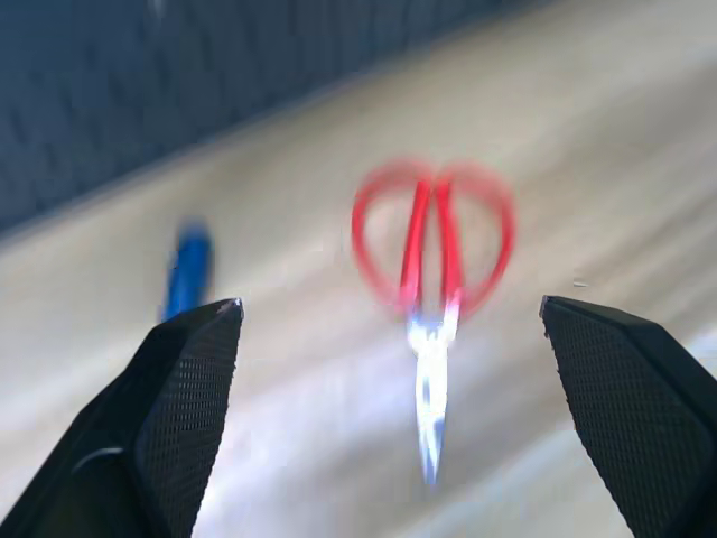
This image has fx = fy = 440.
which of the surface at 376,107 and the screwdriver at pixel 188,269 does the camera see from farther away surface at 376,107
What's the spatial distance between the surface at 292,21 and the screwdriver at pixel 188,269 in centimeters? 17
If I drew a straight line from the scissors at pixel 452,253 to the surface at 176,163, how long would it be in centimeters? 18
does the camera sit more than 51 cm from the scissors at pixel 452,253 nope
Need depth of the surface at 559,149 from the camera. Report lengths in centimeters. 27
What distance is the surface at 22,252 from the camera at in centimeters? 26
